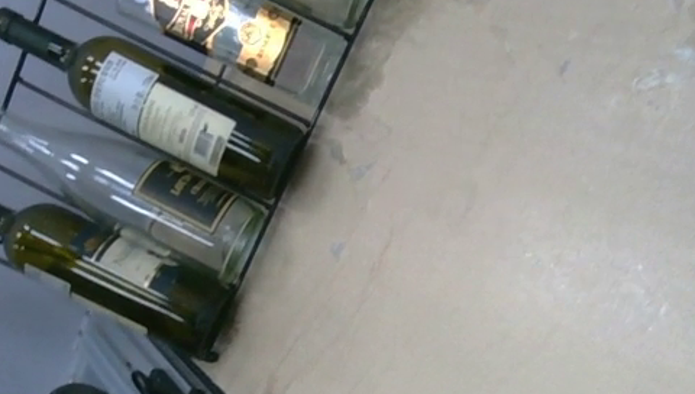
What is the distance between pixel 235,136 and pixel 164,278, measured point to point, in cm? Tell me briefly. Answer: The 3D distance between pixel 235,136 and pixel 164,278 comes to 14.7 centimeters.
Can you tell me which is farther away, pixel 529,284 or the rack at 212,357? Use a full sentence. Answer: Given pixel 529,284 and the rack at 212,357, the farther one from the lens is the rack at 212,357.
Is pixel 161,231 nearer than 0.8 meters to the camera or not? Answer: Yep
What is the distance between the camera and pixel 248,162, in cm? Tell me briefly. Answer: Looking through the camera, pixel 248,162 is about 55.6 centimeters away.
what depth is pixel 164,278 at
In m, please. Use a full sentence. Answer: From the viewpoint of this photo, pixel 164,278 is 0.574 meters away.
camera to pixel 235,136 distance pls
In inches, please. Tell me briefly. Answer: The distance between the lens and pixel 235,136 is 21.7 inches.
